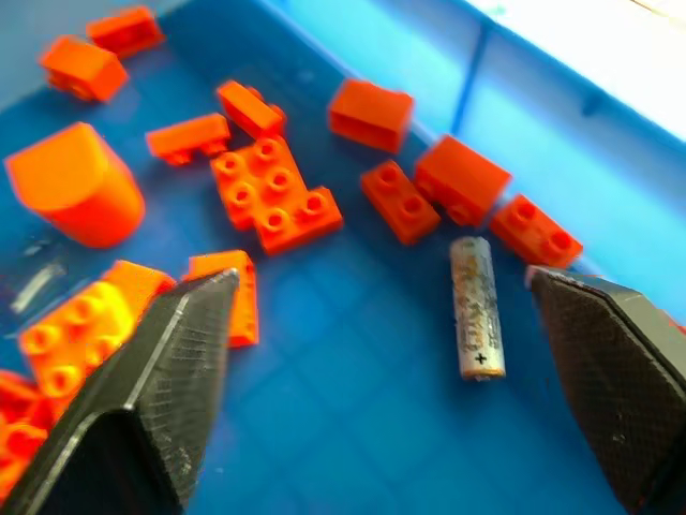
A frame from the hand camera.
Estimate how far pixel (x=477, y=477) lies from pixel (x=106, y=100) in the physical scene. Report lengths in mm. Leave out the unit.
222

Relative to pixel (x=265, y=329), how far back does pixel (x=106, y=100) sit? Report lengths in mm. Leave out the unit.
51

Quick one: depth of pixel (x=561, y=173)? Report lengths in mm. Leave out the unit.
139

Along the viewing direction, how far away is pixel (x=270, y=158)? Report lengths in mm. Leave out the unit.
167

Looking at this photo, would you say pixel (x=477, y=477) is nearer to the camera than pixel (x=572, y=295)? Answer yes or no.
No

